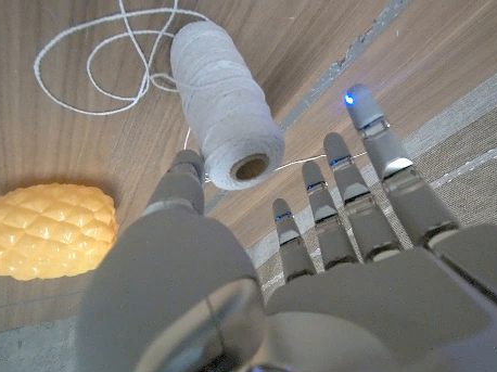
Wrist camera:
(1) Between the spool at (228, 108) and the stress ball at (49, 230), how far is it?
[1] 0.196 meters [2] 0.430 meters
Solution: 1
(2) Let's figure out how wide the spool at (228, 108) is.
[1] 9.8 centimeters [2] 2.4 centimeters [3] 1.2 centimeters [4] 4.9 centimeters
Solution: 4
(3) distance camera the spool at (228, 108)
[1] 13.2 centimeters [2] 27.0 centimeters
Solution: 1
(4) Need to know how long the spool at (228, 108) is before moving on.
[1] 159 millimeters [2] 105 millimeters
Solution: 2
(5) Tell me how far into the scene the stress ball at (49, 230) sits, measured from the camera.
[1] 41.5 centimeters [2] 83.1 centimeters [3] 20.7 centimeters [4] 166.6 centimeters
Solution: 3
